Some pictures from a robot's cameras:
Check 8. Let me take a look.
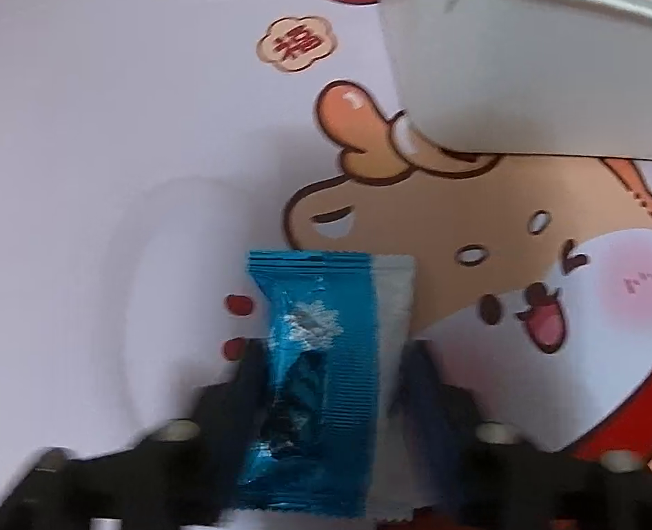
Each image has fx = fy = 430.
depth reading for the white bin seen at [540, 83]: 10.4 centimeters.
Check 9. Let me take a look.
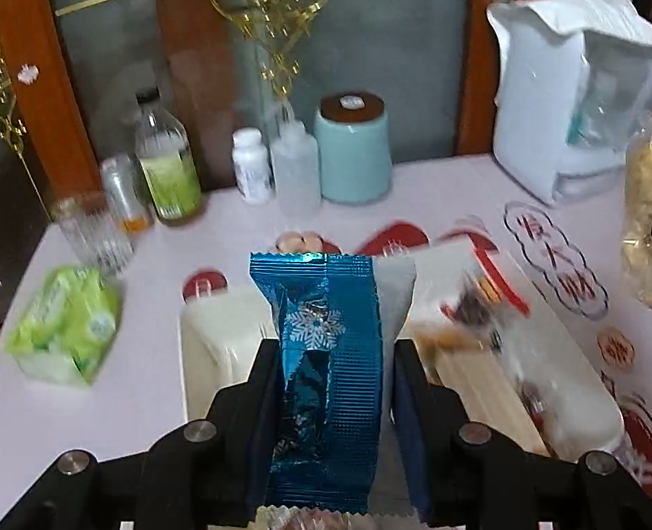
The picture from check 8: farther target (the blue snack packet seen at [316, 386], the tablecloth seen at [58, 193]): The tablecloth.
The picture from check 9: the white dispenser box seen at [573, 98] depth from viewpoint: 43.0 centimeters.
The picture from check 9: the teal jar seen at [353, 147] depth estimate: 52.2 centimeters.
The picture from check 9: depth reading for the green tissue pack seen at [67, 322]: 40.2 centimeters.
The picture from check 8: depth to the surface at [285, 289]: 11.9 centimeters.
